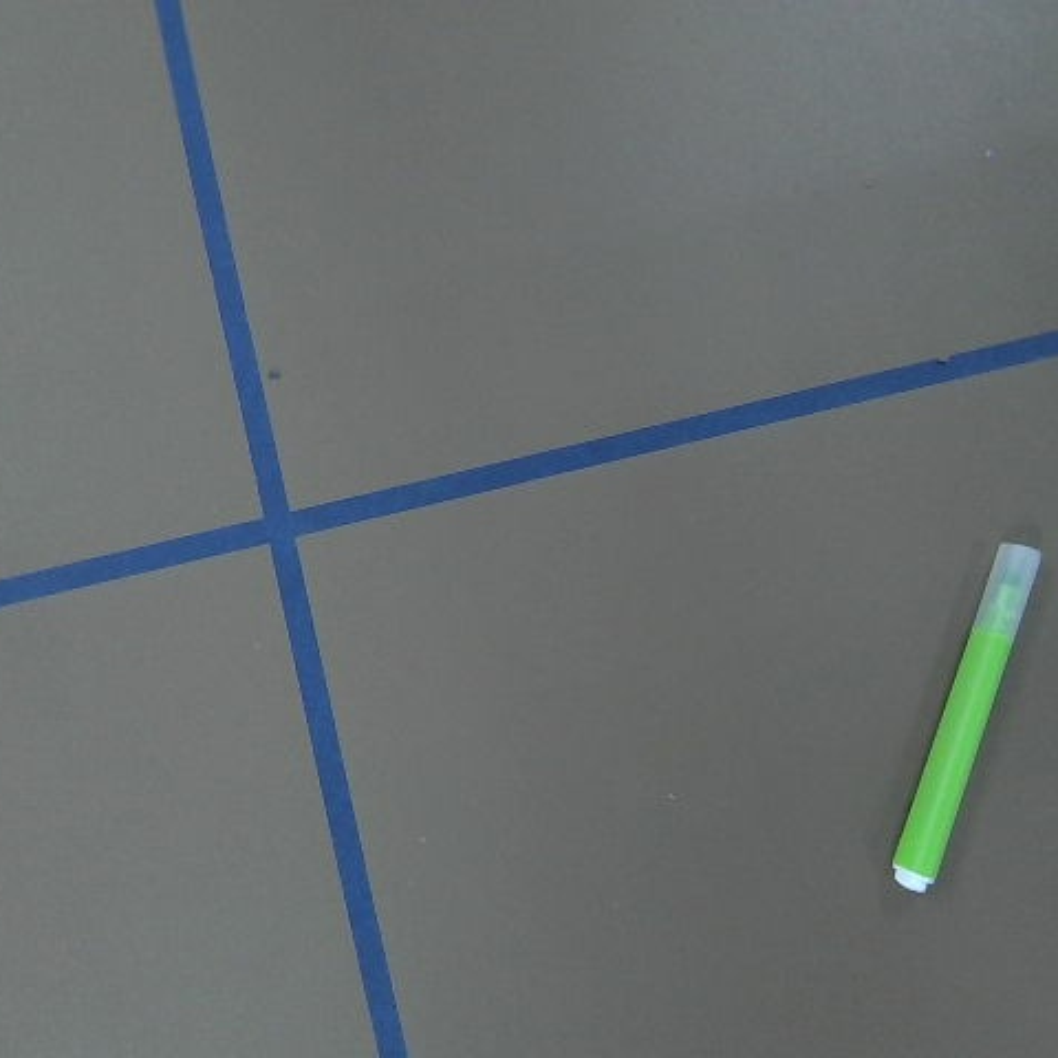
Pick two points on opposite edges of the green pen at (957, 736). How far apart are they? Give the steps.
Real size ≈ 13.5 cm
Edges: (908, 887), (1022, 544)
Size in pixels = √((1022 − 908)² + (887 − 544)²) = 361 px
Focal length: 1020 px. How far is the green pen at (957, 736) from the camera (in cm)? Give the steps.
Distance from the camera = focal length × real size ÷ size in pixels = 1020 × 13.5 ÷ 361 = 38.1 cm
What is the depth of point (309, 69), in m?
0.417
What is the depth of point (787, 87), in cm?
42.1
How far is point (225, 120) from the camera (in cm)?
41.3
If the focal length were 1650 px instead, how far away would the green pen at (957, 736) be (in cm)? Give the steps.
Distance from the camera = focal length × real size ÷ size in pixels = 1650 × 13.5 ÷ 361 = 61.7 cm
